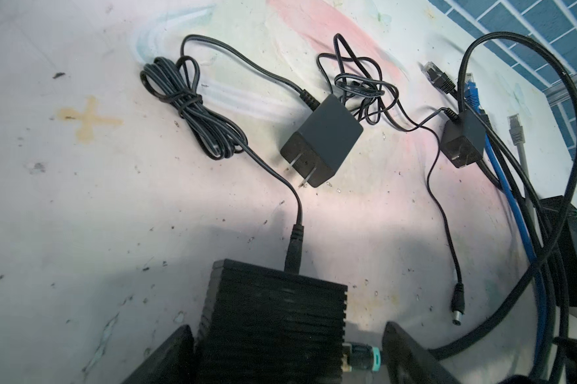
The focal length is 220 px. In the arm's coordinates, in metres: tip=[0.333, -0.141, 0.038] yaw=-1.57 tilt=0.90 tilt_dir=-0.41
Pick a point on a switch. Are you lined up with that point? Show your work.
Switch: pixel (273, 314)
Going straight down, the gripper lands at: (284, 333)
Error right in the image ≈ -0.006 m
Error up in the image ≈ 0.007 m
Image right, in the arm's axes = (cos(yaw), sin(yaw)) = (cos(-1.57), sin(-1.57)) = (0.001, -1.000)
Image up, in the arm's axes = (-sin(yaw), cos(yaw)) = (1.000, 0.001)
Move = error right * image right + error up * image up = -0.006 * (0.001, -1.000) + 0.007 * (1.000, 0.001) = (0.007, 0.006) m
Target = tip + move = (0.333, -0.141) + (0.007, 0.006) = (0.340, -0.135) m
Distance to move = sqrt(0.007^2 + 0.006^2) = 0.009 m
Lined up (within 0.02 m)? 0.009 < 0.02, so yes
